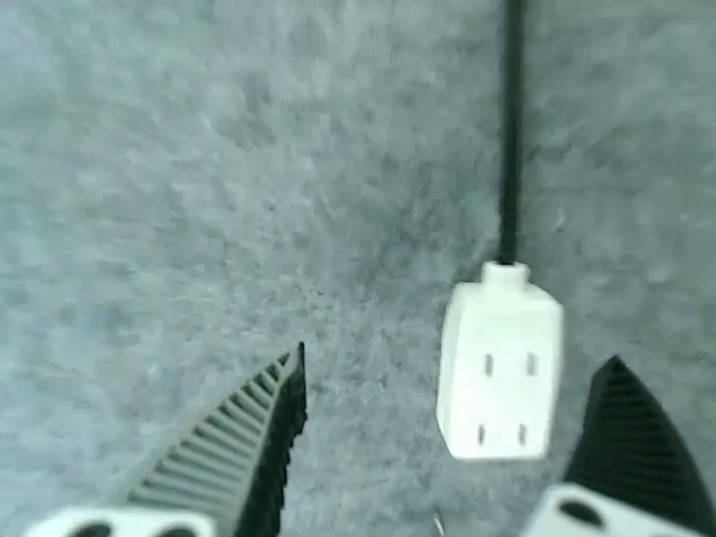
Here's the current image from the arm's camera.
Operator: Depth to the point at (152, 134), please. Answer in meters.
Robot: 0.148
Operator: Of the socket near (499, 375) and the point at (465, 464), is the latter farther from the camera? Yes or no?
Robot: yes
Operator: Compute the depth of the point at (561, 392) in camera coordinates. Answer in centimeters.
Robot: 16.6
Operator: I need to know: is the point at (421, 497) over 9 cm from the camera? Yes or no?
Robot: yes
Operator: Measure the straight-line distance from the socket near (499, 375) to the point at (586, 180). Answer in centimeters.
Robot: 6.4
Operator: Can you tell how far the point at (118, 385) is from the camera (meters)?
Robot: 0.164
